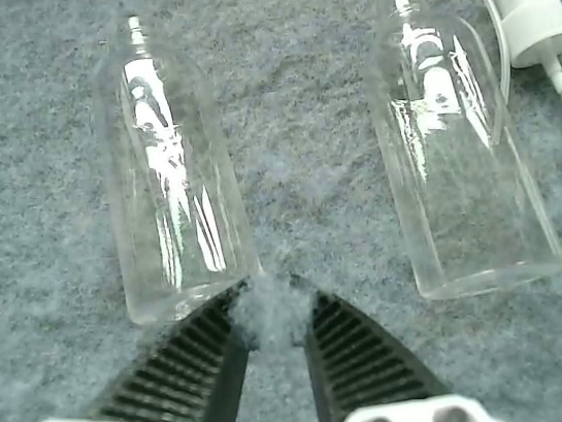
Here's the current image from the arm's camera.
I want to know how far the uncapped bottle at (171, 175) is from the point at (190, 138).
1.8 cm
what is the distance from camera to the point at (201, 84) minus the distance to the point at (10, 374)
3.7 cm
Is it the case that the point at (190, 138) is closer to the camera than the point at (65, 190)? Write 1 for yes and 0 for no.
1
Distance of the uncapped bottle at (171, 175) from the lens?
14.9 cm
